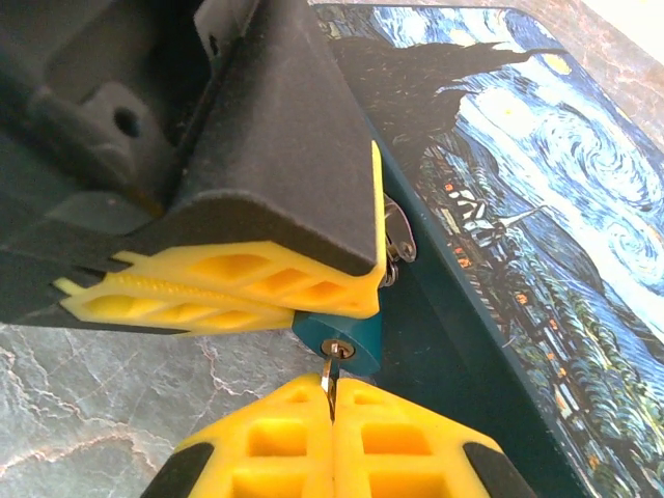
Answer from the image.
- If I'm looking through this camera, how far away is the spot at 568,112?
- 15.4 centimetres
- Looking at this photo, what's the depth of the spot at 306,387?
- 8.5 centimetres
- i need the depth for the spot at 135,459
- 12.8 centimetres
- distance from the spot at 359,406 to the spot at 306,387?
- 1.3 centimetres
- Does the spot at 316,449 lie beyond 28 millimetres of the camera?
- Yes
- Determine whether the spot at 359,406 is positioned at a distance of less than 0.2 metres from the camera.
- Yes
